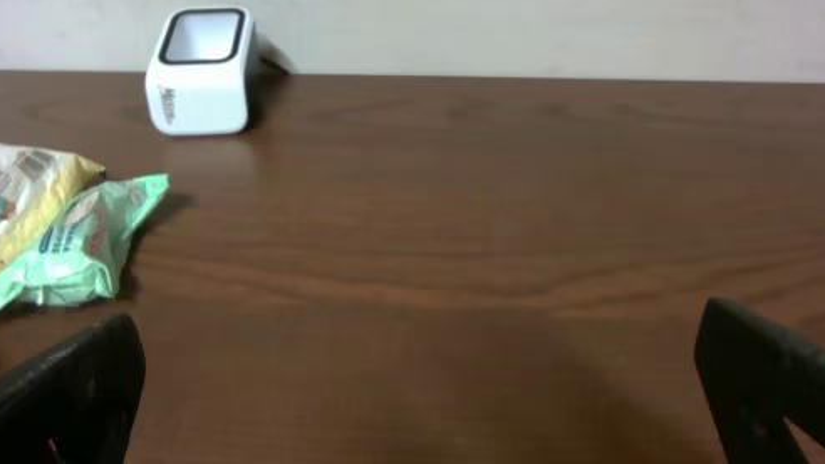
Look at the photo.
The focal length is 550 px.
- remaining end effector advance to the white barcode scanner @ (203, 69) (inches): 15
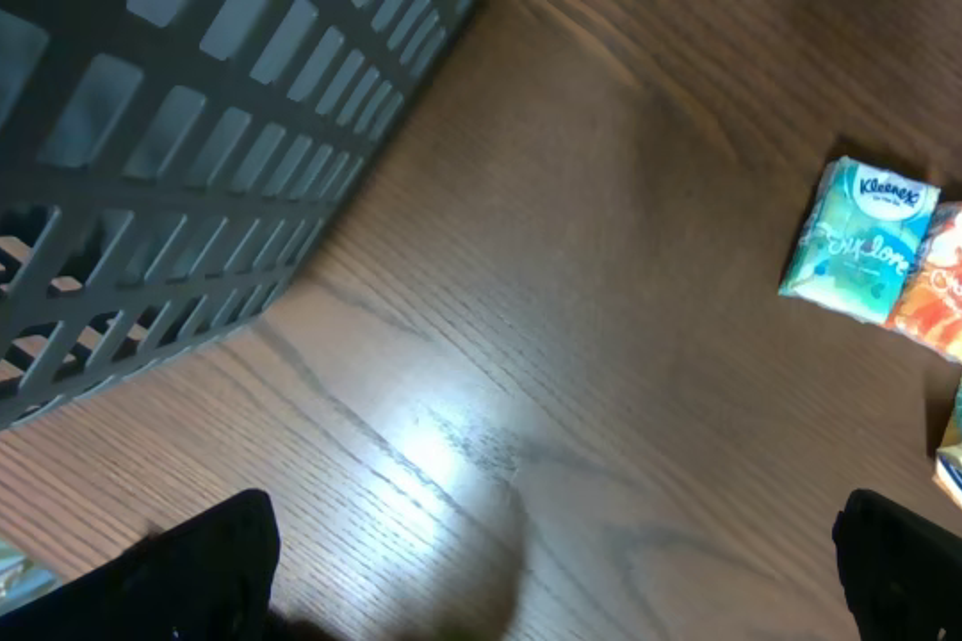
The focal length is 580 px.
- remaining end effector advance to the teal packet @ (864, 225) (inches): 8
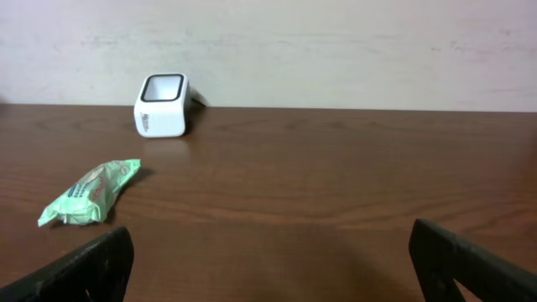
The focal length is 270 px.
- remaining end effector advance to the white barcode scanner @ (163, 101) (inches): 16
